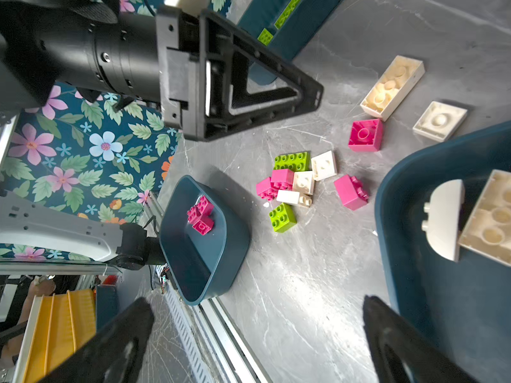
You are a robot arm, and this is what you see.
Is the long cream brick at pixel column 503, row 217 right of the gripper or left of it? Right, I think.
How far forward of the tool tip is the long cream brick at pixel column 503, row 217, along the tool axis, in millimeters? Looks like 74 millimeters.
